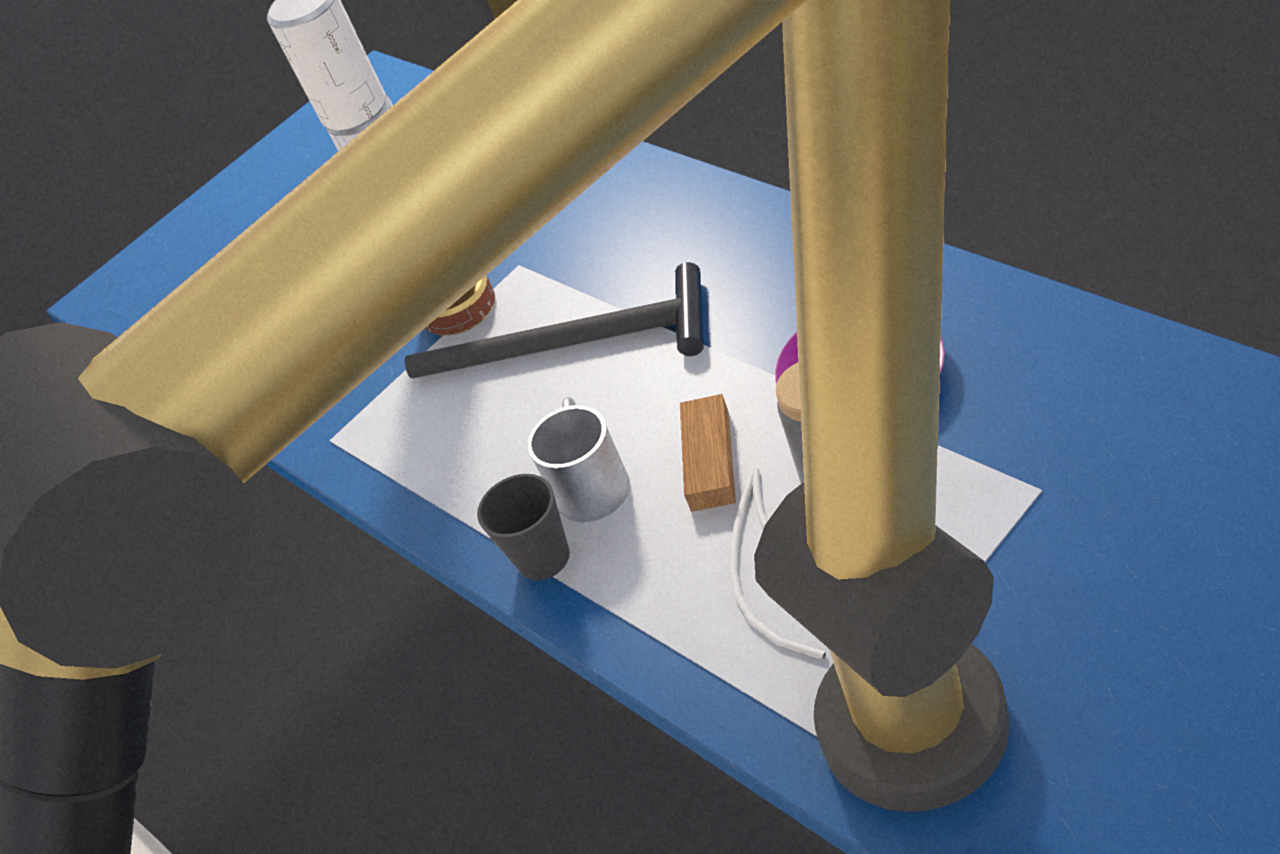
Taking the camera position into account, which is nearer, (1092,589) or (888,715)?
(888,715)

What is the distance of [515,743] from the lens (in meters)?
2.26

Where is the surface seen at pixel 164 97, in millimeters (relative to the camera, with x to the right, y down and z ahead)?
(-1241, -860, 3926)

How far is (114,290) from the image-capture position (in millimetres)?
1833

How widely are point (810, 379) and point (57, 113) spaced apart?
367.0 cm

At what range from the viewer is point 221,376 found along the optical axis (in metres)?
0.62

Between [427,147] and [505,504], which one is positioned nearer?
[427,147]

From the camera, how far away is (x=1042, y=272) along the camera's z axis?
2.61 metres

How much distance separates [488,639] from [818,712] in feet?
4.41

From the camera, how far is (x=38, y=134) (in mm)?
3984

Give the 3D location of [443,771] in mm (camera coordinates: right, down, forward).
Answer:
(-295, 517, 2259)

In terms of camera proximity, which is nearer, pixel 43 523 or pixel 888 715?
pixel 43 523

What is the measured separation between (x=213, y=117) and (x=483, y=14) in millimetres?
728

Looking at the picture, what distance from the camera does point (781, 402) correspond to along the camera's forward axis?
1.23 m

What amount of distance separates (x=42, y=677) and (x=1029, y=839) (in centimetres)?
68.7

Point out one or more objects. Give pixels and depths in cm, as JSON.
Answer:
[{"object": "can", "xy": [328, 61], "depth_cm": 135.2}, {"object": "block", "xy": [706, 453], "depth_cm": 134.2}]

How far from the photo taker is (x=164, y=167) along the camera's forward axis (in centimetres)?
368.5

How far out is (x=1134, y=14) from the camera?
9.906ft
